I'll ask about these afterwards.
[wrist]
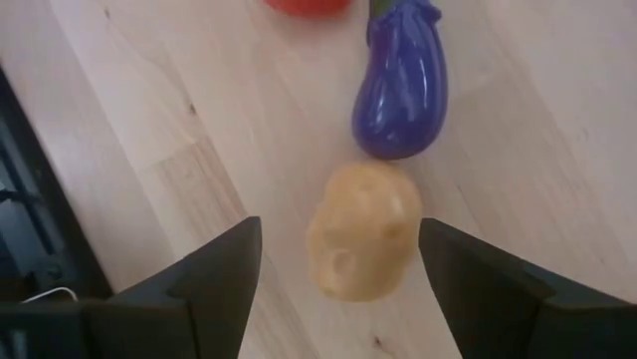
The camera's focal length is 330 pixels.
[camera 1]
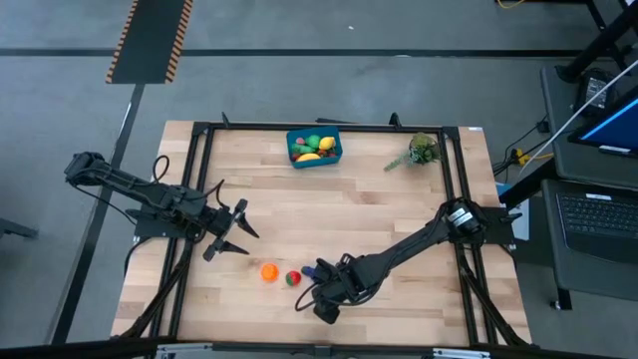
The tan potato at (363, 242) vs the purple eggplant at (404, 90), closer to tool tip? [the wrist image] The tan potato
